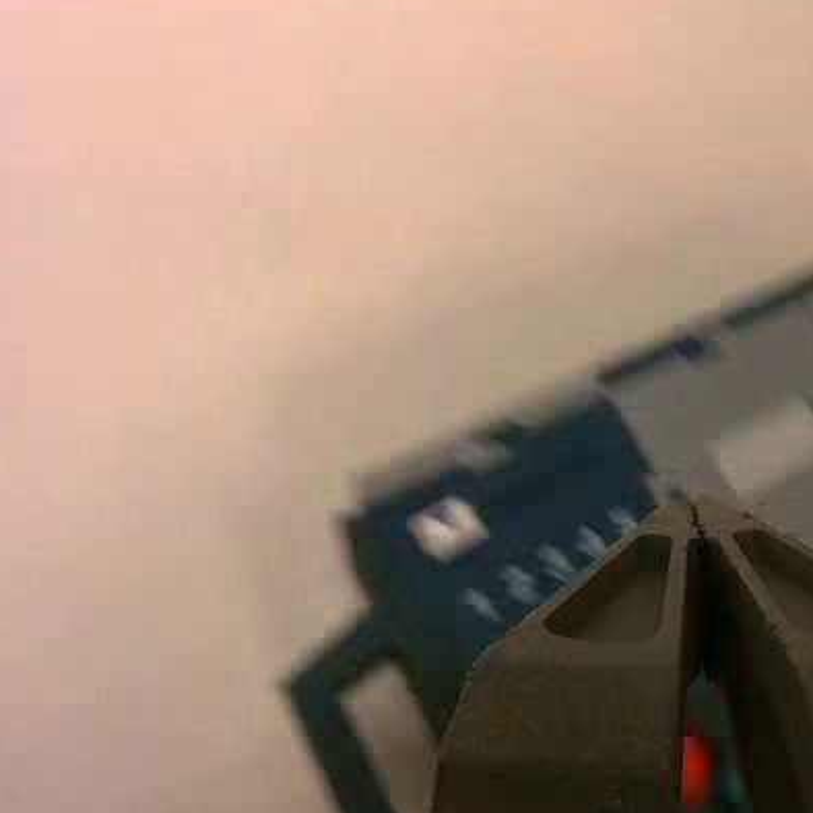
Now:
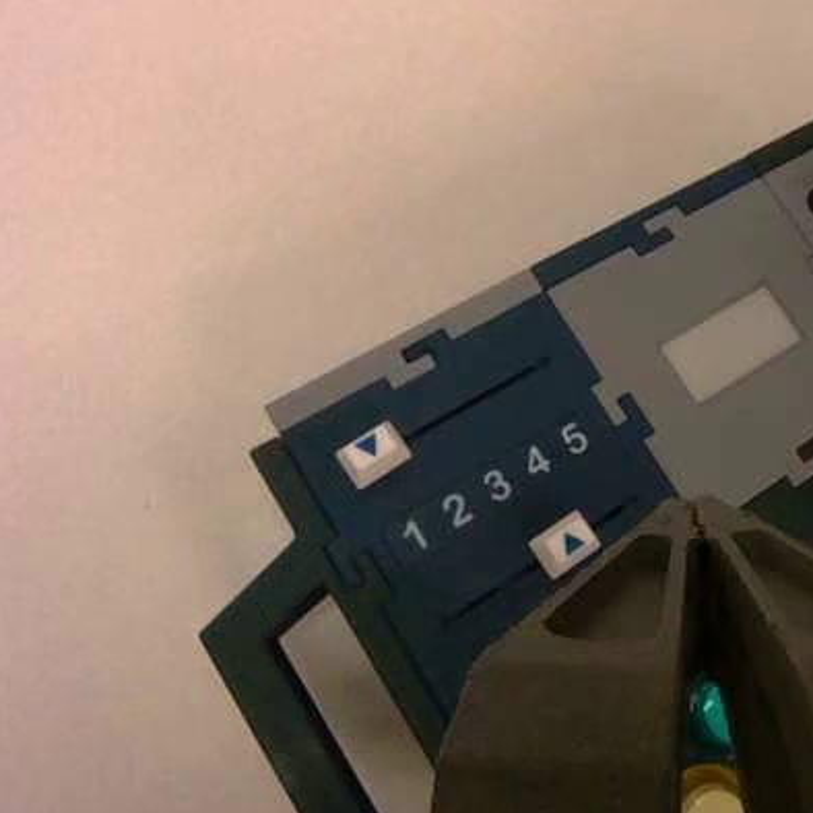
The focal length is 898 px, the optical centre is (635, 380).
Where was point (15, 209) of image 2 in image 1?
[125, 293]
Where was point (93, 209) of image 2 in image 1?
[194, 296]
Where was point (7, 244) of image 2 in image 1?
[115, 323]
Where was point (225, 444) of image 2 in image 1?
[294, 517]
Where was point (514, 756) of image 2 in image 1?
on the gripper
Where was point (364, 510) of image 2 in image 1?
[434, 577]
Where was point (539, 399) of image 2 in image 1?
[597, 487]
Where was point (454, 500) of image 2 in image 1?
[514, 572]
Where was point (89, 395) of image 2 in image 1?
[175, 463]
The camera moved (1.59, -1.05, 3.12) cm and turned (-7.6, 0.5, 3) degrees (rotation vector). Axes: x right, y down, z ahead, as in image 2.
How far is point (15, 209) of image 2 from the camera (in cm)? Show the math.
Match in image 1: (125, 293)
Lens distortion: too large to triangulate
Depth ~ 36.7 cm
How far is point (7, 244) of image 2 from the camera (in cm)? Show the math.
Match in image 1: (115, 323)
Lens distortion: too large to triangulate
Depth ~ 36.3 cm
